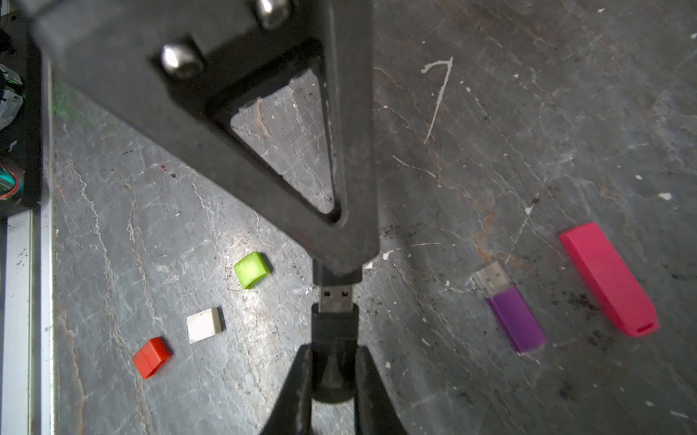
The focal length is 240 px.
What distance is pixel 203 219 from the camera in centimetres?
18.2

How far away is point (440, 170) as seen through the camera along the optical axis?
0.555ft

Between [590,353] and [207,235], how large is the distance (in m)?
0.248

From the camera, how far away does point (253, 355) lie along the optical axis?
0.516 feet

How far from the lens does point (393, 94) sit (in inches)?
7.29

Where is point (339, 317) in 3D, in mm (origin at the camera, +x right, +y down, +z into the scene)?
(1, 34, 89)

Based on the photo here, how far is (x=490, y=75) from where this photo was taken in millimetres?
179

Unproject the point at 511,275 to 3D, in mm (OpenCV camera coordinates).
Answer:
(108, 33, 151)

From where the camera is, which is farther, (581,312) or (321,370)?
(581,312)

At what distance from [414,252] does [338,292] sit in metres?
0.087

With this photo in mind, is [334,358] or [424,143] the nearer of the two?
[334,358]

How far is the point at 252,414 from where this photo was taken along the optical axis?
15.0 cm

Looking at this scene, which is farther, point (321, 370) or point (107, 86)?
point (321, 370)

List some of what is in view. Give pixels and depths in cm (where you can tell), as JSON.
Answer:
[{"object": "desk", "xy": [490, 112], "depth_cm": 17.4}, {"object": "black cover", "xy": [337, 278]}, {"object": "black usb drive", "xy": [334, 327], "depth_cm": 8.9}]

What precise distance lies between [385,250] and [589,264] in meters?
0.114

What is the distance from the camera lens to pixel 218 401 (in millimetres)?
154

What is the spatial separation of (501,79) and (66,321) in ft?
1.168

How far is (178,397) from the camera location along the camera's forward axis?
15.7 centimetres
